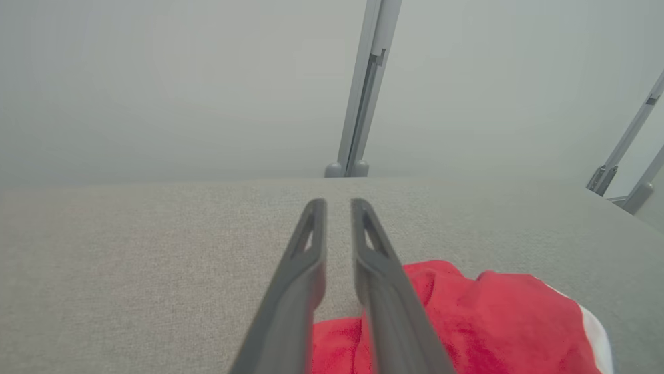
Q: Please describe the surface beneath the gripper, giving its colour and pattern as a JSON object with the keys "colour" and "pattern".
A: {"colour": "greyish beige", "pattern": "finely speckled"}
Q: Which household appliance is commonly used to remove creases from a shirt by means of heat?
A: A clothes iron
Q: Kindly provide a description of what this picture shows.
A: The two fingers of a gripper extend over a greyish-beige surface on which a crumpled red cloth with a white part lies, with metal posts and a pale backdrop behind.
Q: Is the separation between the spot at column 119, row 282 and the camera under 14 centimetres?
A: no
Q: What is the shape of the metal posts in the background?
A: Long, straight and narrow
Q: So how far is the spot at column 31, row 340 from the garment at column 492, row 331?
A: 28.7 centimetres
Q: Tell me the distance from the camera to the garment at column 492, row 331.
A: 17.7 centimetres
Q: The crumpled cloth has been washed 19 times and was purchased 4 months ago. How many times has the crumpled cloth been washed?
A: The crumpled cloth has been washed 19 times.
